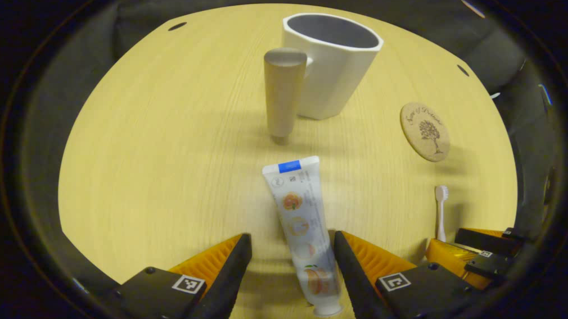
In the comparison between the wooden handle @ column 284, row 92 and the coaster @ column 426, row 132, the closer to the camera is the wooden handle.
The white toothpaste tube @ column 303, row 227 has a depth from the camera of 14.2 centimetres.
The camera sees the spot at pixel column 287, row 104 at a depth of 11.2 centimetres.
